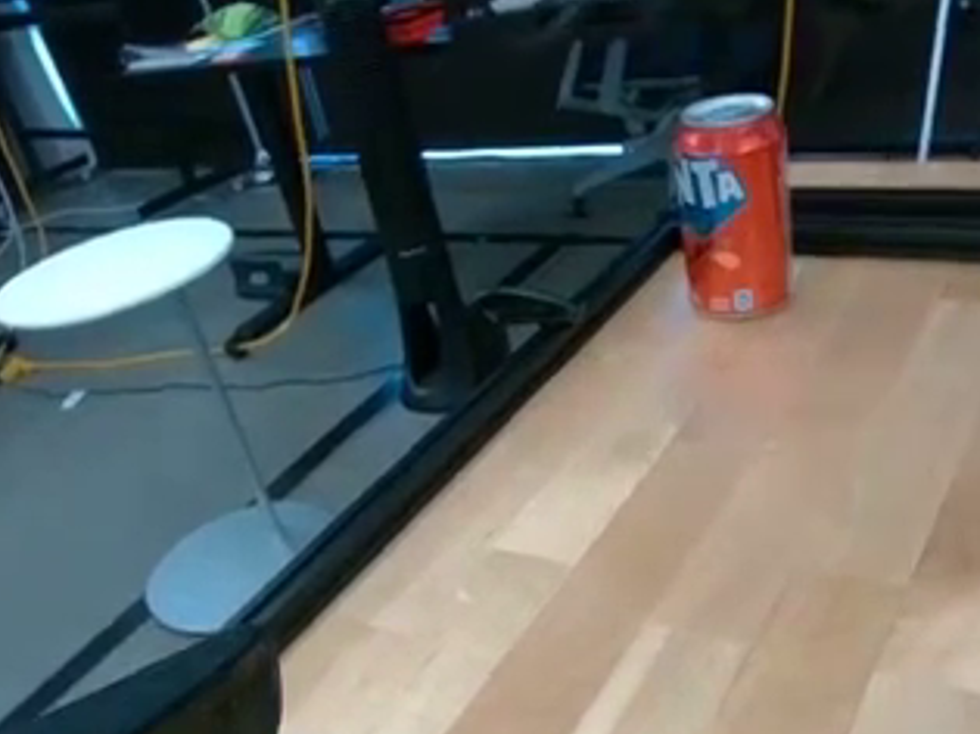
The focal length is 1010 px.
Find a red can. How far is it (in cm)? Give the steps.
Pixel: (729, 129)
Opposite edges: (726, 98), (738, 315)
Size in pixels = sqrt((738 - 726)^2 + (315 - 98)^2) = 217 px
True size: about 12.8 cm
Depth = focal length * true size / size in pixels = 1010 * 12.8 / 217 = 59.6 cm
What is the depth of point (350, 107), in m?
2.385
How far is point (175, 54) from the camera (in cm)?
300.0
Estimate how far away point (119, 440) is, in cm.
286.7
